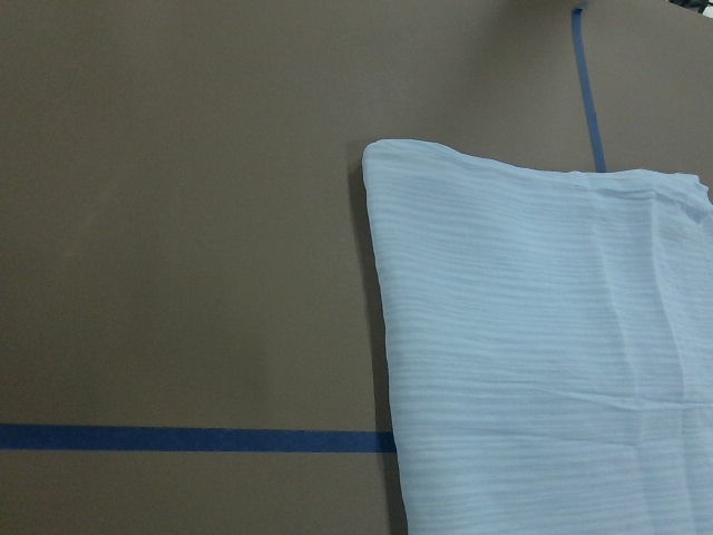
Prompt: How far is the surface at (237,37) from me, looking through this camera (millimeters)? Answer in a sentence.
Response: The camera is 311 mm from the surface at (237,37).

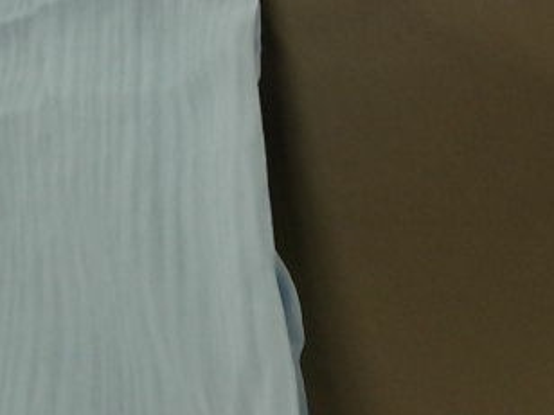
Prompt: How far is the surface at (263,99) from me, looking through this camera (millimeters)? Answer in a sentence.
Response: The camera is 252 mm from the surface at (263,99).

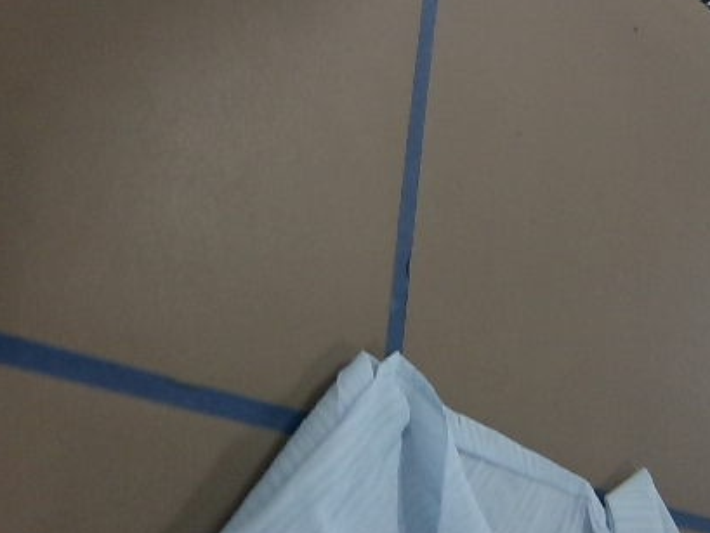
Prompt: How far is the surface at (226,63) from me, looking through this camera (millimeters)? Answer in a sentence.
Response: The camera is 328 mm from the surface at (226,63).

